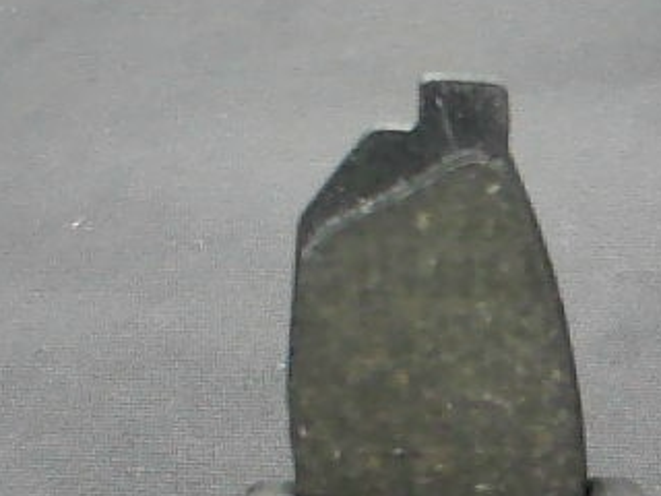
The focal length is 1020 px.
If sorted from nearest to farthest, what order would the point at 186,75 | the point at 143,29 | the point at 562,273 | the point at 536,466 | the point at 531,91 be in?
the point at 536,466
the point at 562,273
the point at 531,91
the point at 186,75
the point at 143,29

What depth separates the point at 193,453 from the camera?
436mm

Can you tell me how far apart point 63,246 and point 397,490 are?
48.5 centimetres

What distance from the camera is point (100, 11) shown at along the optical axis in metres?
0.823

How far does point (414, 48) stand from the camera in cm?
69.3

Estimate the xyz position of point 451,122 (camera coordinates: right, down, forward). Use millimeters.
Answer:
(14, -15, 122)

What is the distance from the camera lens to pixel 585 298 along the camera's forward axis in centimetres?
46.6

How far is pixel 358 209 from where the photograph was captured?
0.120 m

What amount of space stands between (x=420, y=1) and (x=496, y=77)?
0.443 feet

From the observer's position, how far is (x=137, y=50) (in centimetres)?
75.6

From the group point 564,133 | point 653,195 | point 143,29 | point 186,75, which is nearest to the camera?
point 653,195

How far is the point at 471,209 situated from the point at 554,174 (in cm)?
44.6

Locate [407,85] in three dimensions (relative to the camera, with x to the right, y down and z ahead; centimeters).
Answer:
(5.0, -10.3, 65.3)

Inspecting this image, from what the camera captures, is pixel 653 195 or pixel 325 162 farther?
pixel 325 162

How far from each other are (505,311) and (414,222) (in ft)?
0.049

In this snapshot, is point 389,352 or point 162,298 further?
point 162,298

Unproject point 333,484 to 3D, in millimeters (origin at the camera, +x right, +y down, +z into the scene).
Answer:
(0, 28, 118)

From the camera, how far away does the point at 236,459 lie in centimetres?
42.8

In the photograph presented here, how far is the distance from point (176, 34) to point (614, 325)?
0.440 meters

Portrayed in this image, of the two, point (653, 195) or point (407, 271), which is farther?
point (653, 195)

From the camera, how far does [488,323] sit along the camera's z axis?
4.59 inches

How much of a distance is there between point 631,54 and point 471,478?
0.569 m

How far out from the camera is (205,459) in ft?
1.416
